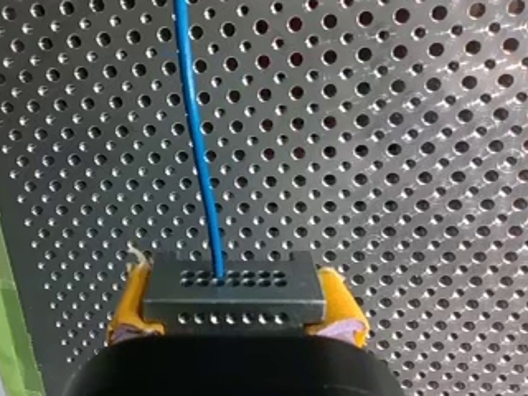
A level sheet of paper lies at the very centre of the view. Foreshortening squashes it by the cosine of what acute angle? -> 26°
